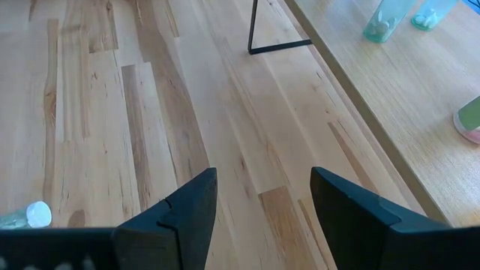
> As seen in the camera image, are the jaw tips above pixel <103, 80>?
no
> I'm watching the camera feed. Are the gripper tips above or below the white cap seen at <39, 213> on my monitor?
above
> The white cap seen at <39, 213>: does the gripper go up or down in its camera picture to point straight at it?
down
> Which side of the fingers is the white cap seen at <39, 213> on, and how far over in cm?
left: 21.8 centimetres
